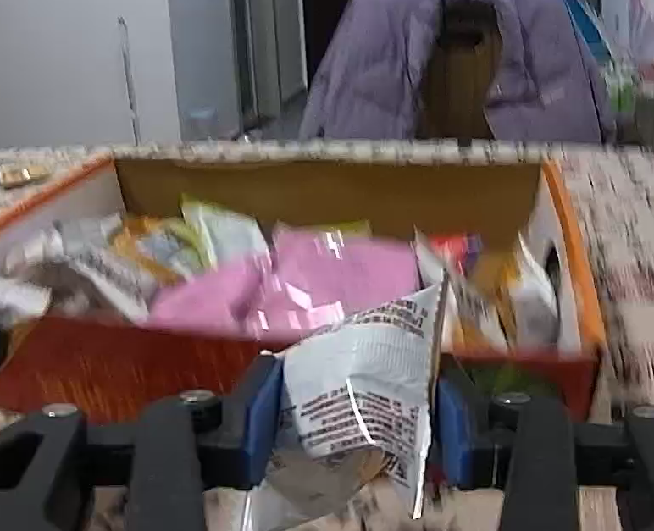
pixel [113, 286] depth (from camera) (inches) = 12.2
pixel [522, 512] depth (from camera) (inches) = 2.6
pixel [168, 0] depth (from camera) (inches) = 102.3
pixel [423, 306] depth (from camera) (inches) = 5.5
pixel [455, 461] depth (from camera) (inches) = 3.8
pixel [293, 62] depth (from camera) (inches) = 179.7
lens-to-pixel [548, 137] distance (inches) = 44.1
